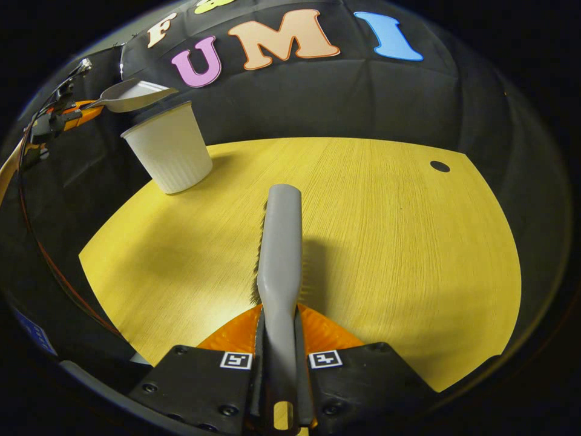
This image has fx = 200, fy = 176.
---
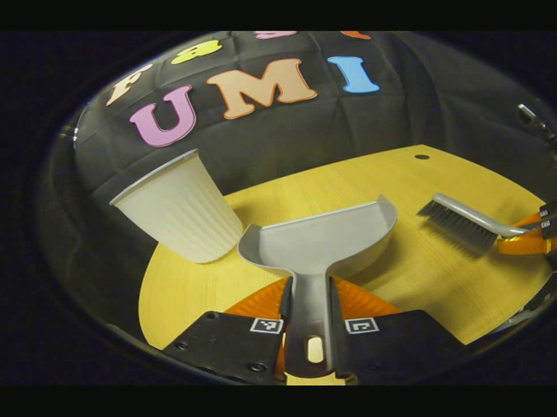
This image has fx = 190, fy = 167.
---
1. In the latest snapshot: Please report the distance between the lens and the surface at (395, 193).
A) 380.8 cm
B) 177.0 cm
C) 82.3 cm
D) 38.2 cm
D) 38.2 cm
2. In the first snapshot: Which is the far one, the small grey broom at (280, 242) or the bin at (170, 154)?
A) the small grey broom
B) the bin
B) the bin
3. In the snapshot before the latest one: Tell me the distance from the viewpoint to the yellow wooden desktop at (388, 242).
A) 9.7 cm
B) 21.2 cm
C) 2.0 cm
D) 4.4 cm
B) 21.2 cm
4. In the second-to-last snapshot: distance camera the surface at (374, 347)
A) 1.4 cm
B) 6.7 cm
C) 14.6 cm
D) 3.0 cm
B) 6.7 cm
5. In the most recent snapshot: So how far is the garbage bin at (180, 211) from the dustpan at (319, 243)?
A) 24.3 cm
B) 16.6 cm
A) 24.3 cm
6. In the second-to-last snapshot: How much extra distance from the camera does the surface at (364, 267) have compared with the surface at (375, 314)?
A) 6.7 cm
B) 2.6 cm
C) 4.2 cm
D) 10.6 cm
C) 4.2 cm
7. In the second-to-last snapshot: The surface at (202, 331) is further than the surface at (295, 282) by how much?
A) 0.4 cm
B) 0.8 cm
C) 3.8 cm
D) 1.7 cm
C) 3.8 cm
